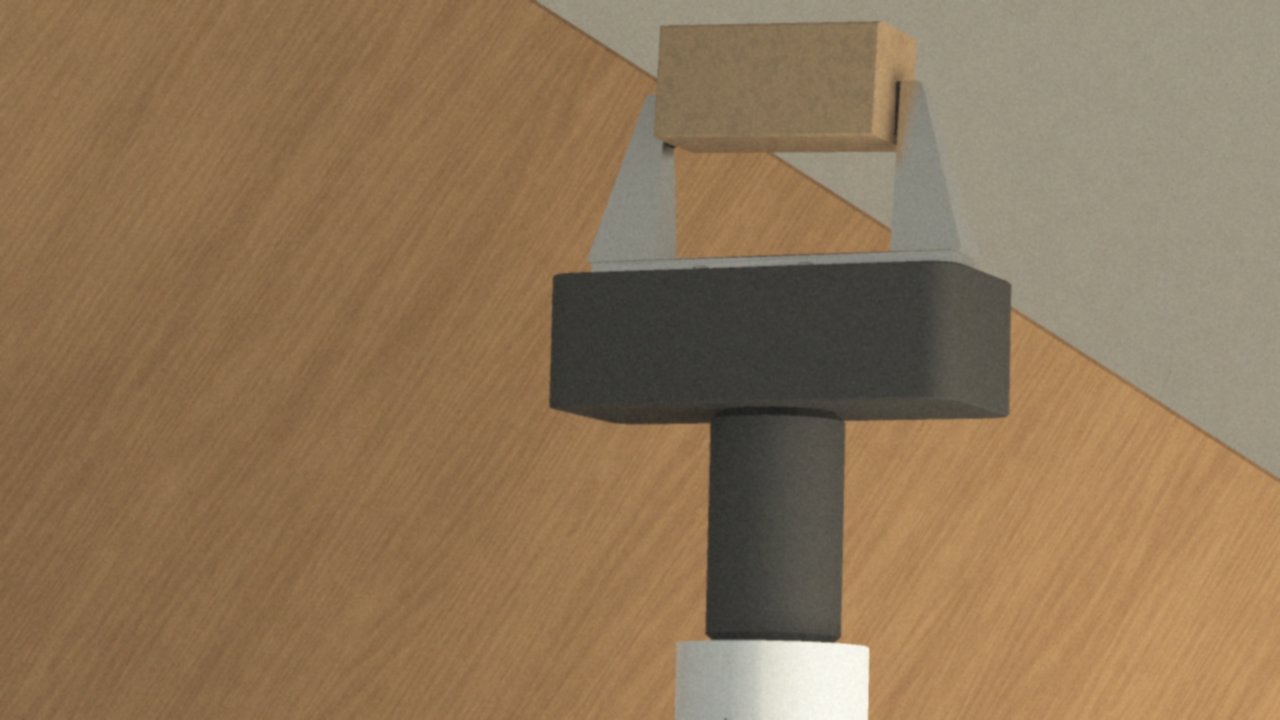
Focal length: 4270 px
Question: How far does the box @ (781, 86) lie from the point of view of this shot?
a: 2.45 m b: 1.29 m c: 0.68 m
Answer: b

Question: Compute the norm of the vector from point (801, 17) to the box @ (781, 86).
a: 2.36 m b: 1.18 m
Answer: b

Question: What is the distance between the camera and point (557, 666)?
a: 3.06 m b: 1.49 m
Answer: b

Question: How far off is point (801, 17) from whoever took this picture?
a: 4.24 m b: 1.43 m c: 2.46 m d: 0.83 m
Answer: c

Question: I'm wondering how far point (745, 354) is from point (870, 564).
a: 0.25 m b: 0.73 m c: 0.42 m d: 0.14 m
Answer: a

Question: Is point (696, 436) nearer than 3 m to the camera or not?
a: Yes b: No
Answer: a

